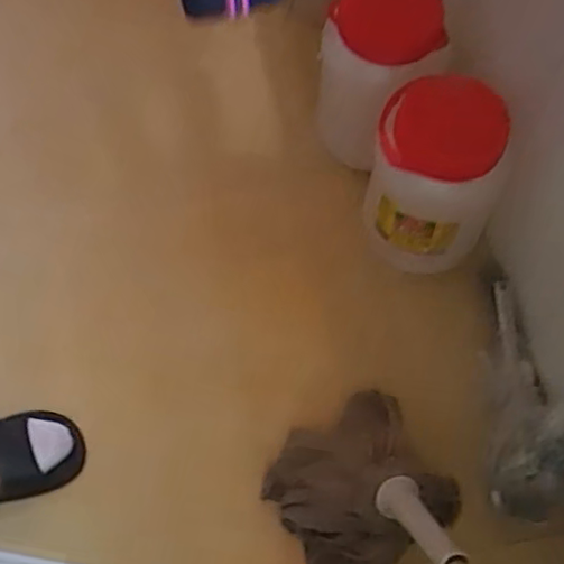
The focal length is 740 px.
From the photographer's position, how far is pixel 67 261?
2.23 meters

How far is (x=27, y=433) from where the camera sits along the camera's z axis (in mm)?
1006

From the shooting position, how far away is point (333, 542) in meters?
0.91

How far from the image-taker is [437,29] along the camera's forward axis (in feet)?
3.13

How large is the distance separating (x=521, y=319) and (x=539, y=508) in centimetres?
25.8

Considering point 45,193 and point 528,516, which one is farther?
point 45,193

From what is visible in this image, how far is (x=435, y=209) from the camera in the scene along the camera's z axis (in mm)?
955

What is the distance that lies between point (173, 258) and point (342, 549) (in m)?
1.46

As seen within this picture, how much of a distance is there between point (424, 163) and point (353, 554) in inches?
19.32

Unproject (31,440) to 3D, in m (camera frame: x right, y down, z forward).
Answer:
(-0.339, 0.214, 1.002)

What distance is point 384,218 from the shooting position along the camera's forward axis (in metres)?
1.02

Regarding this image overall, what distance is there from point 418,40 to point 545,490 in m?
0.59

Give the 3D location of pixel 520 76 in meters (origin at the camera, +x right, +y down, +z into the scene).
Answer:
(0.310, -0.266, 0.971)

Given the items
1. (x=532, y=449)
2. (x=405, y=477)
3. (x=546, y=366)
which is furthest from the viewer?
(x=546, y=366)

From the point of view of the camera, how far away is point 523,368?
104.0cm

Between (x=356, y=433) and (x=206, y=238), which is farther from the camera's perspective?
(x=206, y=238)

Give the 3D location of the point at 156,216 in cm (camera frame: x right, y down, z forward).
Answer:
(-39.4, -20.4, 233.6)

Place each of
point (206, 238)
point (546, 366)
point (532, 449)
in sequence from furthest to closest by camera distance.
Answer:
point (206, 238), point (546, 366), point (532, 449)

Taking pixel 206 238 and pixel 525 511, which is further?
pixel 206 238

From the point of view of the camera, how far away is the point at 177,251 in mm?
2218

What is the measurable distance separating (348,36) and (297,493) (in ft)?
1.97

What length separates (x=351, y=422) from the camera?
0.99 m

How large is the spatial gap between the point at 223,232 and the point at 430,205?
134.5cm
